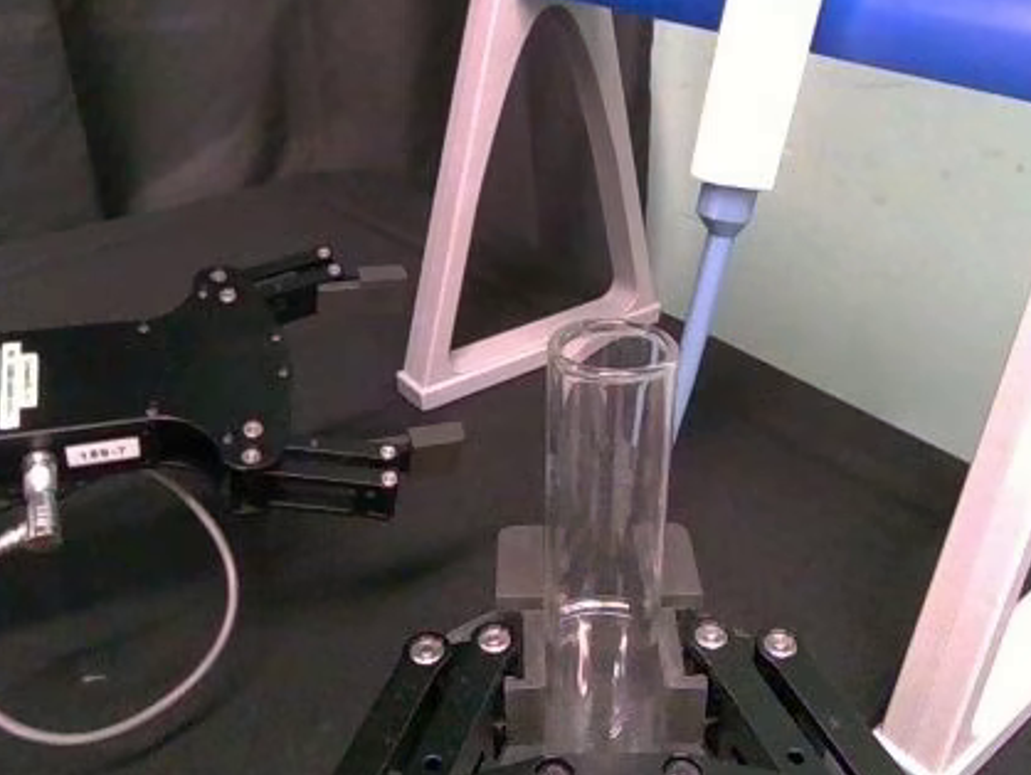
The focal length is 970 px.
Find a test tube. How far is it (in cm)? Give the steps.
Pixel: (605, 677)
Edge pixels: (546, 535), (662, 538)
Span in pixels = √((662 - 546)² + (538 - 535)²) = 116 px
True span ≈ 1.7 cm
Distance = focal length × true span / span in pixels = 970 × 1.7 / 116 = 14.2 cm
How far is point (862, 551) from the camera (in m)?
0.407
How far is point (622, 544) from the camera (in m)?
0.139
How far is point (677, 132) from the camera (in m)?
0.937
